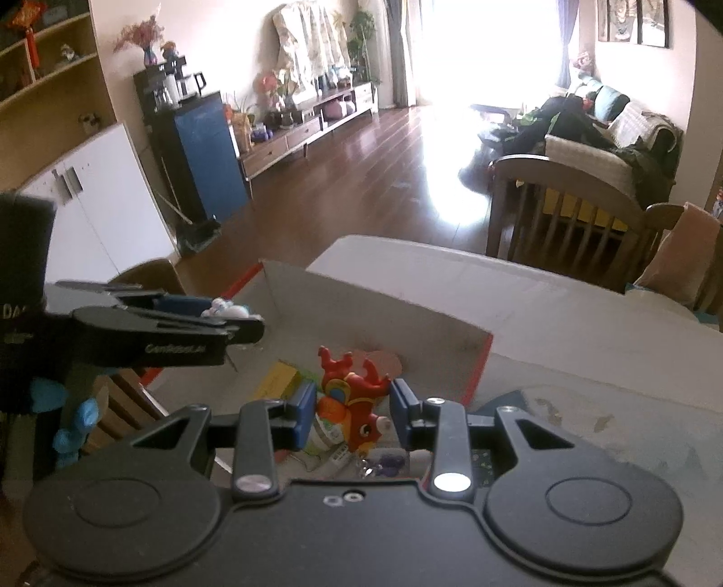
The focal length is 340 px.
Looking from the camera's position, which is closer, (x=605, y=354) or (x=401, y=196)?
(x=605, y=354)

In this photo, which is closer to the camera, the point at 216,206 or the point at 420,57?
the point at 216,206

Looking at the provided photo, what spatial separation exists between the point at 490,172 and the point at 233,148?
186.7cm

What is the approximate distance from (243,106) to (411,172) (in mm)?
1555

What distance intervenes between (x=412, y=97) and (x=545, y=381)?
4.806 metres

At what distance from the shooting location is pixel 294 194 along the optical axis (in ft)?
7.911

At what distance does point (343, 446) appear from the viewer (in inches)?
12.57

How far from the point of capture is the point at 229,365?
0.398 meters

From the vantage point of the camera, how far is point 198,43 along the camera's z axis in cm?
172.2

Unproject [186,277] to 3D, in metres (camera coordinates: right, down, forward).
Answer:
(-1.024, -0.193, 1.863)

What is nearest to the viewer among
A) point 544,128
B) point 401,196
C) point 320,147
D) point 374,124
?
point 544,128

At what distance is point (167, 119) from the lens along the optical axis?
1.566 meters

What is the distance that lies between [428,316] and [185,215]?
2.254 metres

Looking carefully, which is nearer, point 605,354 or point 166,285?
point 605,354

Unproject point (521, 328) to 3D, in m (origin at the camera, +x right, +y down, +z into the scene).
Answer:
(0.224, 0.026, 0.415)

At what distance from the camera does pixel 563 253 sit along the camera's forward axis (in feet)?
2.792

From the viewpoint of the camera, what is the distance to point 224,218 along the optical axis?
2.196 m

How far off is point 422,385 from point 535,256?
1585 millimetres

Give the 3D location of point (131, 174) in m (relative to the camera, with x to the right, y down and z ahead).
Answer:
(-1.219, -0.730, 1.432)

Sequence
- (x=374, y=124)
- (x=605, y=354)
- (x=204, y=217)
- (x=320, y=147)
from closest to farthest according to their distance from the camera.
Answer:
(x=605, y=354)
(x=204, y=217)
(x=320, y=147)
(x=374, y=124)

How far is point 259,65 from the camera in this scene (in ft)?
7.737

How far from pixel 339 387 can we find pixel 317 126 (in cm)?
330.3

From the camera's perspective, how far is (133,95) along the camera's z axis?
4.902 ft
